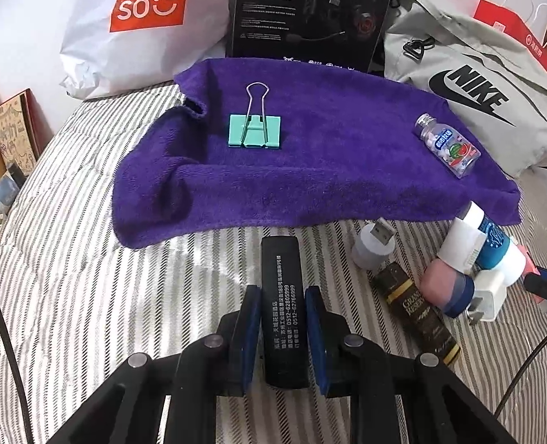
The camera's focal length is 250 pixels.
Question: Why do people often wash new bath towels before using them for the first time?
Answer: To remove loose lint and finishing residue

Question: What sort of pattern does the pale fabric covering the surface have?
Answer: Thin grey stripes

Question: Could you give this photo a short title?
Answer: Gripper Reaching for a Black Stick

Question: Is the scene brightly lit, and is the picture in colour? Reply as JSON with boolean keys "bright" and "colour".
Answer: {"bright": true, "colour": true}

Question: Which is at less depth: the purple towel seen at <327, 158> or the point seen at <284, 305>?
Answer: the point seen at <284, 305>

